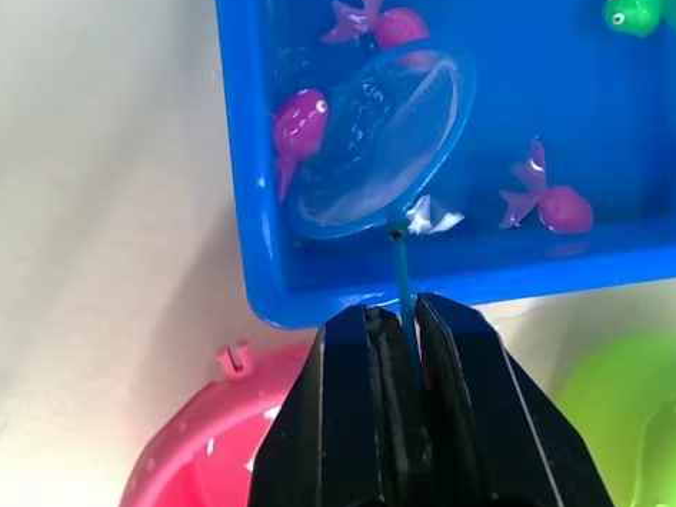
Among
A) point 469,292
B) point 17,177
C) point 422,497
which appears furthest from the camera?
point 17,177

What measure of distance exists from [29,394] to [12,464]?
0.03m

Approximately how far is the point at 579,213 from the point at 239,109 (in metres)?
0.14

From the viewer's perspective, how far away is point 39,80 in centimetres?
20.7

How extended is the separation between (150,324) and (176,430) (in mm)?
55

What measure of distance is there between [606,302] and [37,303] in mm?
228

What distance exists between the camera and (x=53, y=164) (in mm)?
210

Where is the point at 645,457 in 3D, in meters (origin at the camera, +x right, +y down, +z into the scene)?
(0.093, 0.062, 0.161)

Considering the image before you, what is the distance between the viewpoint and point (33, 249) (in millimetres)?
211

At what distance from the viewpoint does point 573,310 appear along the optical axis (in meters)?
0.23

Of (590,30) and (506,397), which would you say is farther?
(590,30)

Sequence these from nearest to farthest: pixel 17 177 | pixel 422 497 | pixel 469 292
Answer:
pixel 422 497, pixel 469 292, pixel 17 177

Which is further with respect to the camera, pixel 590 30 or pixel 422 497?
pixel 590 30

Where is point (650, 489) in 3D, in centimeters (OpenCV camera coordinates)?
(9.1, 6.9, 15.5)

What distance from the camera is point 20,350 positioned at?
0.698 ft

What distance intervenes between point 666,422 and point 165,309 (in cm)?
17.6

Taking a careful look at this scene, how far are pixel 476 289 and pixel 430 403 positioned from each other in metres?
0.08

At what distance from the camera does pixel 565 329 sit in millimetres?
231

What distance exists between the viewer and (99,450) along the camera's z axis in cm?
21.7

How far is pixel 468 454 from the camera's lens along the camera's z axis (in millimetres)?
59

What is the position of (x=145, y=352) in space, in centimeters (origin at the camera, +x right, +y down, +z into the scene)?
(-7.4, 3.8, 21.6)

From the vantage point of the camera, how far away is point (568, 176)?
0.705 ft

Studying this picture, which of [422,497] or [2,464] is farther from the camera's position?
[2,464]
